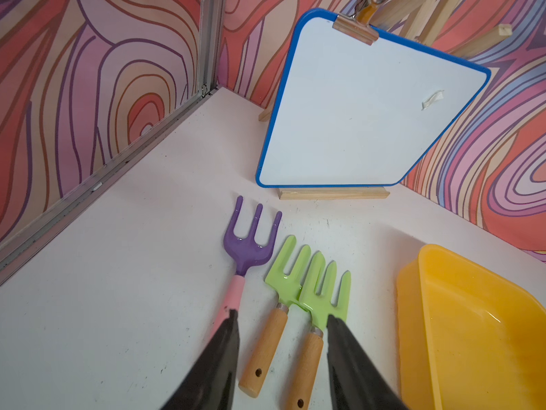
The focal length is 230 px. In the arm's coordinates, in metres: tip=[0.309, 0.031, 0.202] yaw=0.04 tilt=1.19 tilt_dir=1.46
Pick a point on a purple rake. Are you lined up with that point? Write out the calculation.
Purple rake: pixel (249, 255)
Spot straight below the gripper: (217, 376)
Offset right in the picture ≈ 0.020 m
Offset up in the picture ≈ 0.125 m
Picture right, in the arm's axes = (cos(yaw), sin(yaw)) = (cos(0.04), sin(0.04)) = (0.999, 0.040)
Picture up, in the arm's axes = (-sin(yaw), cos(yaw)) = (-0.040, 0.999)
Move = offset right × picture right + offset up × picture up = 0.020 × (0.999, 0.040) + 0.125 × (-0.040, 0.999) = (0.015, 0.126) m
New position = tip + move = (0.309, 0.031) + (0.015, 0.126) = (0.324, 0.157) m
Distance to move = √(0.015² + 0.126²) = 0.127 m
Lined up (within 0.02 m)? 0.127 ≥ 0.02, so no
